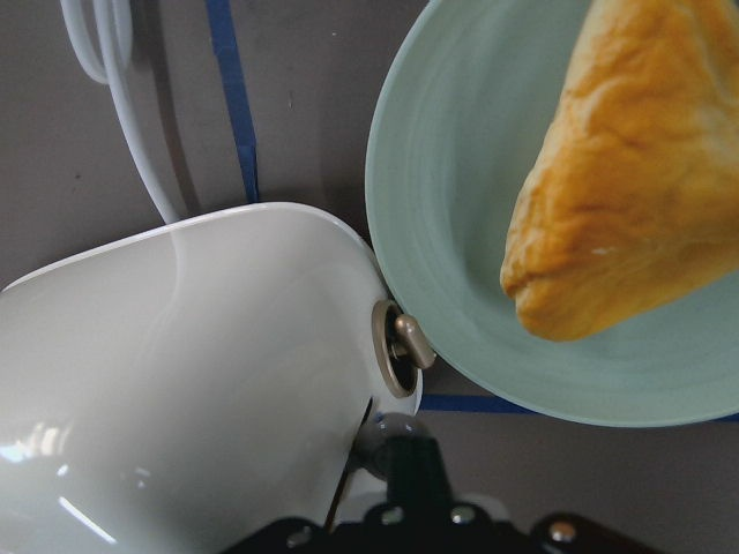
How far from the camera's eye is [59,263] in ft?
0.865

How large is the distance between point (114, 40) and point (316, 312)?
0.140m

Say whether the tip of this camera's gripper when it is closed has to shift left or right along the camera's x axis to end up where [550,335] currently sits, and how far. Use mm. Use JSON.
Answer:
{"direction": "right", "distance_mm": 58}

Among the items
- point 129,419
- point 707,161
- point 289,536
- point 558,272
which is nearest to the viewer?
point 289,536

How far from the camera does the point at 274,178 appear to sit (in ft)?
0.792

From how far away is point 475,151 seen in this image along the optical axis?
0.213m

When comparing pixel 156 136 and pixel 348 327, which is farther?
pixel 156 136

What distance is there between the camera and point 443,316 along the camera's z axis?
234 mm

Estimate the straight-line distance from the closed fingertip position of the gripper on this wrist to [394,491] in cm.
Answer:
3.5

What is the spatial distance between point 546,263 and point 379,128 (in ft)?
0.254

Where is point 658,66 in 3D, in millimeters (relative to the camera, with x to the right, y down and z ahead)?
(81, -60, 153)

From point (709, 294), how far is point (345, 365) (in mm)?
153

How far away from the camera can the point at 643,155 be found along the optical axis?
0.159 meters

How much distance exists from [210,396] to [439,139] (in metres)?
0.130

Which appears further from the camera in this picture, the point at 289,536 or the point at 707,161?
the point at 707,161

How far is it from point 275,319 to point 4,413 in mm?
73

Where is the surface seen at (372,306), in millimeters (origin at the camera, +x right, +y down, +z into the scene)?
(-2, 13, 207)

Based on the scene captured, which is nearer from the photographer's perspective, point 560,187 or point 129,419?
point 129,419

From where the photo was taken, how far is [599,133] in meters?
0.162

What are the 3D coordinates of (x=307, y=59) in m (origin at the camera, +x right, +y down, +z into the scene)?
(-0.028, -0.087, 0.216)

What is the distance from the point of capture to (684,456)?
0.260 m

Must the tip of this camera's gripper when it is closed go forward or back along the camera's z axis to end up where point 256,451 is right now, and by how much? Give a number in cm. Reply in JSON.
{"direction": "back", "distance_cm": 2.4}

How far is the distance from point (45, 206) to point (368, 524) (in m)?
0.250

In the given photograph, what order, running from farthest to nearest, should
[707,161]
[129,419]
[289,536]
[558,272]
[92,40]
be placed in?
1. [92,40]
2. [558,272]
3. [707,161]
4. [129,419]
5. [289,536]

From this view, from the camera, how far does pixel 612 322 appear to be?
20.6 centimetres

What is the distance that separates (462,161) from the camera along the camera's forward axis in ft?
0.705

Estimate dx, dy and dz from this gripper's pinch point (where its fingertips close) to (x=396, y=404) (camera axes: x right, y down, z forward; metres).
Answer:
(-0.003, -0.010, 0.043)
